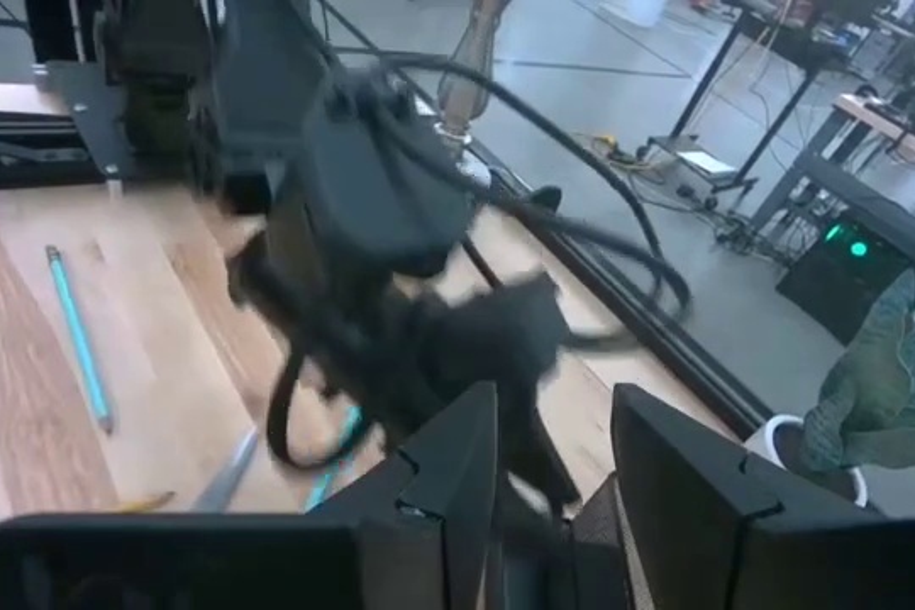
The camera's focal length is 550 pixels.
**wrist view, fingers at the teal pen at (100, 409), up or down?**
Shift down, then it points at the teal pen at (100, 409).

**So is the teal pen at (100, 409) left of the fingers, or right of them?**
From what I can see, left.

**The teal pen at (100, 409): how far in front of the fingers, along the direction the hand points (centimetres)?**
I'd say 21.5 centimetres.

